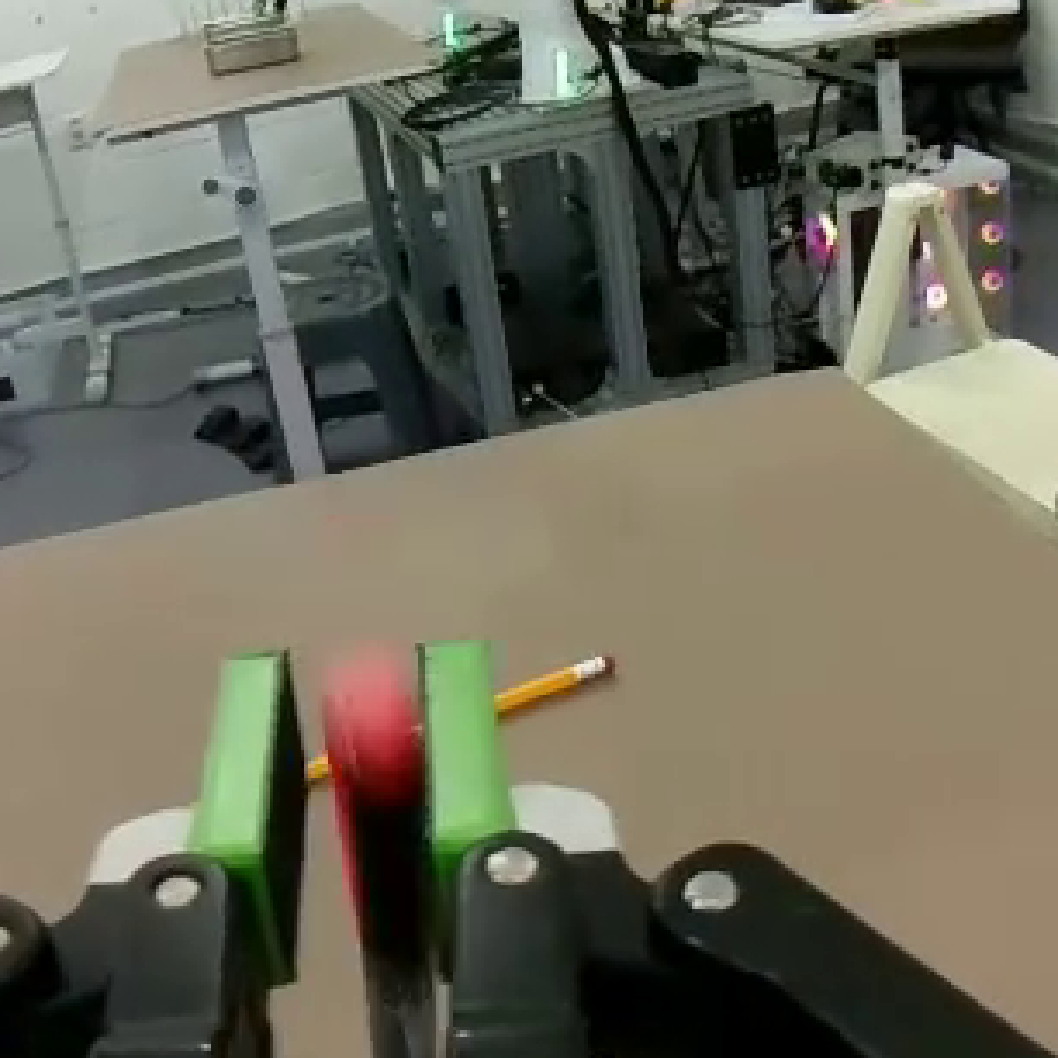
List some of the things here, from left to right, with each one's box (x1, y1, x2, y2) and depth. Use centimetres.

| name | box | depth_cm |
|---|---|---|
| white table | [97, 7, 429, 481] | 237.8 |
| black stool | [287, 273, 439, 456] | 241.3 |
| yellow pencil | [304, 653, 615, 785] | 49.1 |

